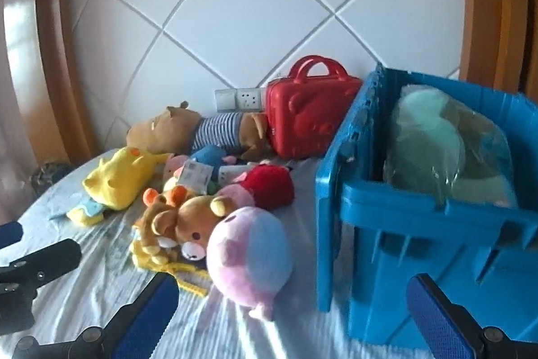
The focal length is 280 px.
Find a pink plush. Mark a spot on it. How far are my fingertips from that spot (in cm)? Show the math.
Where the fingertips would meet: at (295, 270), depth ≈ 12.9 cm
Pink plush: at (250, 263), depth ≈ 34.9 cm
Forward = object depth - fingertip depth = 34.9 - 12.9 = 22.0 cm
Right of the fingertips ≈ -5.7 cm
Down from the fingertips ≈ 5.3 cm
Straight-line distance = √(forward² + right² + down²) = √(22.0² + (-5.7)² + 5.3²) = 23.3 cm
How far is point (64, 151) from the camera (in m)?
0.91
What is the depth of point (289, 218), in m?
0.61
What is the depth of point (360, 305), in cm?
30.2
